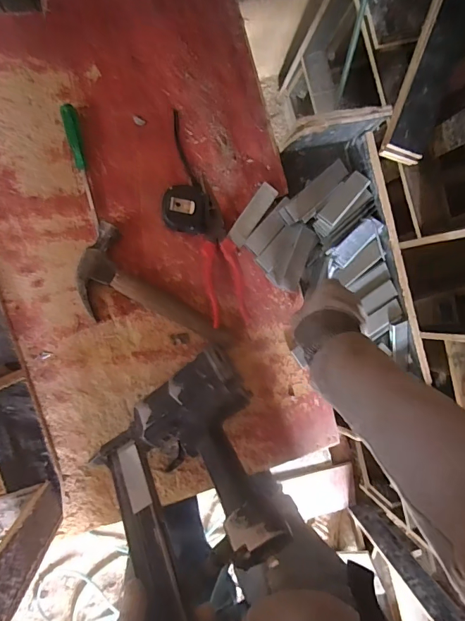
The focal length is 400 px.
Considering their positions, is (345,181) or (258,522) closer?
(258,522)

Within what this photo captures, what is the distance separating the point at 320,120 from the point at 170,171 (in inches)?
8.72

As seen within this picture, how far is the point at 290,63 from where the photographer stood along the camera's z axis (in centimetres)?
106.9

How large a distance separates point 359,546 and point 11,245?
134.2 centimetres

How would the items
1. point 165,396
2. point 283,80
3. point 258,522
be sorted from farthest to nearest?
point 283,80, point 165,396, point 258,522

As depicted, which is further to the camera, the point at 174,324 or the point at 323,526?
the point at 323,526

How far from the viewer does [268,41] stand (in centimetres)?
100.7

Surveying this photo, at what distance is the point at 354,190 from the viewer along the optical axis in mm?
617

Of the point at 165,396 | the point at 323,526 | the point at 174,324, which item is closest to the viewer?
the point at 165,396

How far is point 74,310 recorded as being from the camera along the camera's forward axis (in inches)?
22.90

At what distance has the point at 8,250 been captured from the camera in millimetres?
560

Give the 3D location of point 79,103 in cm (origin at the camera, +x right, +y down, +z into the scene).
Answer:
(-21.3, -28.8, 56.3)

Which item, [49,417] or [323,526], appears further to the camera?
[323,526]

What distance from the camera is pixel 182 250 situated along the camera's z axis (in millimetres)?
594

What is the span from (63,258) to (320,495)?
110.4 centimetres

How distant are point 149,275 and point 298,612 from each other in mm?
429

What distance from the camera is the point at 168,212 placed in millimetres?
560

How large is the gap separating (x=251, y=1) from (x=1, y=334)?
31.81 inches

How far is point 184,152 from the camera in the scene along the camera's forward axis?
0.590 m

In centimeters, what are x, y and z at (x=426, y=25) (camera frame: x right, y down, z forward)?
(33.2, -48.6, 68.9)

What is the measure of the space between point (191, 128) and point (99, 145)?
0.436ft

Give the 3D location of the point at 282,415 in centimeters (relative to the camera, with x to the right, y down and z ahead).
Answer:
(7.7, 16.4, 62.9)

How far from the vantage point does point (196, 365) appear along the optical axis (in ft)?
1.793
